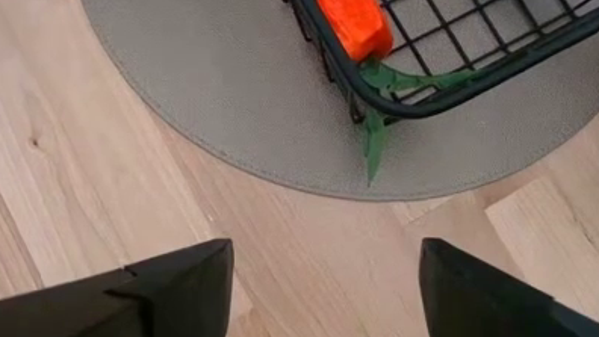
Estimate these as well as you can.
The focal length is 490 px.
is the camera less than 10 centimeters away from pixel (233, 26)
1) No
2) Yes

1

Tell me the distance between the camera and pixel (489, 307).
1) 22.0 centimeters
2) 12.9 centimeters
3) 37.6 centimeters
4) 7.5 centimeters

4

Estimate the real-world distance between pixel (135, 203) and pixel (174, 147).
1) 8.5 centimeters
2) 18.7 centimeters
3) 3.9 centimeters

3

What is the Euclidean distance between pixel (180, 316) and pixel (489, 307)?
1) 1.4 centimeters
2) 4.7 centimeters
3) 2.5 centimeters
4) 8.6 centimeters

2

